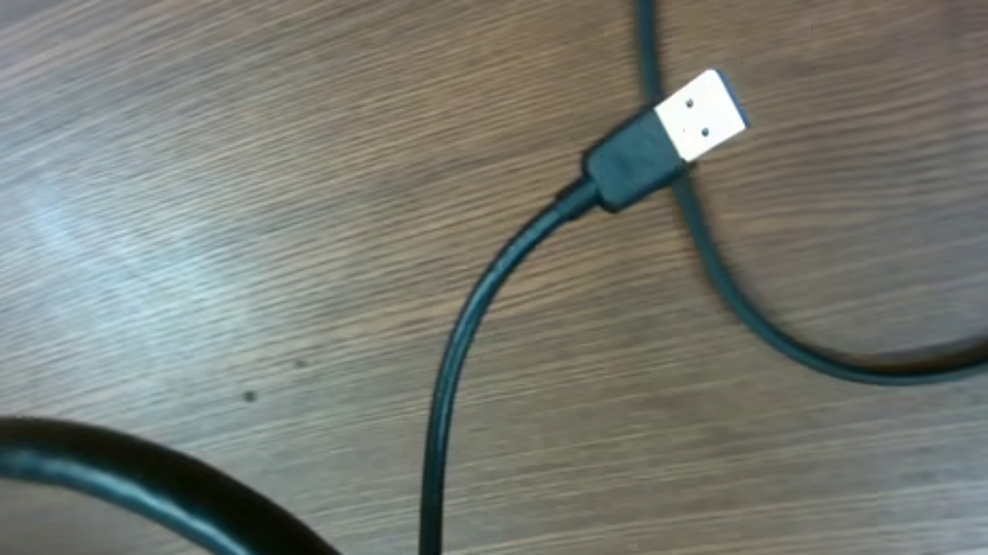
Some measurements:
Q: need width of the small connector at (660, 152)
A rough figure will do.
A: 12 mm.
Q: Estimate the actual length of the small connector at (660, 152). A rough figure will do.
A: 27 mm.
